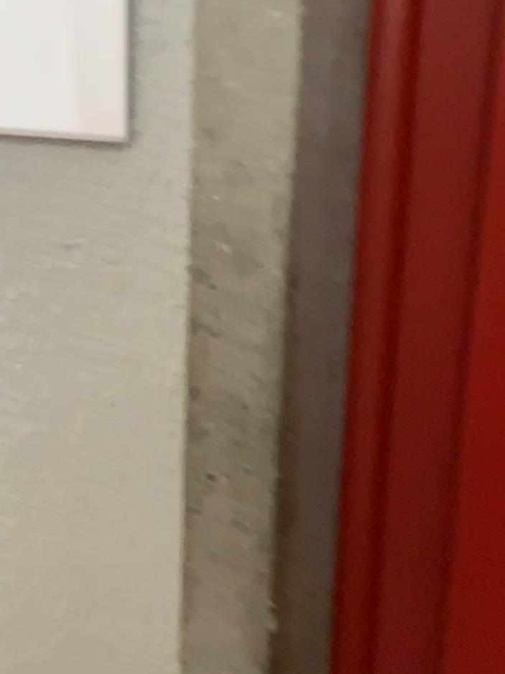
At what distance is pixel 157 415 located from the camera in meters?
0.75

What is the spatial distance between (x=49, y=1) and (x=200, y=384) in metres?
0.26

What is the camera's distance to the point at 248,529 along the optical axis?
28.4 inches

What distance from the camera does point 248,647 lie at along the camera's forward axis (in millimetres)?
749

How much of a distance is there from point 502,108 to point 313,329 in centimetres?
18

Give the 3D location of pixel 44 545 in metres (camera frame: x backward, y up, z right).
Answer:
(-0.82, -0.15, -0.15)

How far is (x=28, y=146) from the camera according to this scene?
74cm

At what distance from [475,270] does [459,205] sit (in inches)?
1.7

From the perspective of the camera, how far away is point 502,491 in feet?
2.51

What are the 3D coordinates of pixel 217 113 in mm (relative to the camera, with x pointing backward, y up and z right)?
(-663, 130, -21)

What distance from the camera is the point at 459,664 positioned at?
808 millimetres

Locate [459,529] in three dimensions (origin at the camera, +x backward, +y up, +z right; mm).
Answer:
(-795, -130, 140)

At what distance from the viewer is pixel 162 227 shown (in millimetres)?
715

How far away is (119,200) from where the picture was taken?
0.72m

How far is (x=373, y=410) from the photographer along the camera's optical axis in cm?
78
